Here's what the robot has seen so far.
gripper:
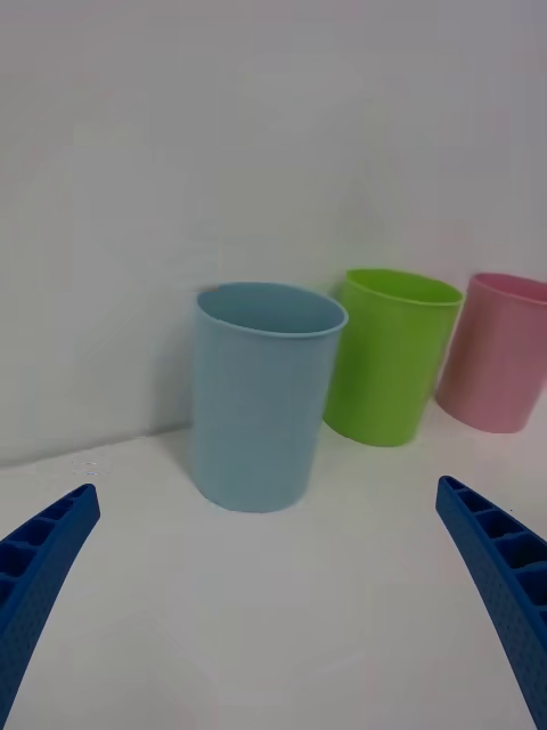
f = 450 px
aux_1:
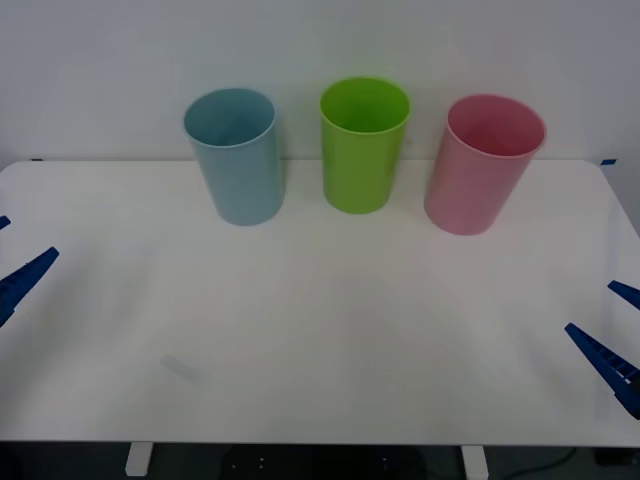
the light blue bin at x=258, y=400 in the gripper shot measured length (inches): 11
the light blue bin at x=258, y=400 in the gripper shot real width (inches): 6
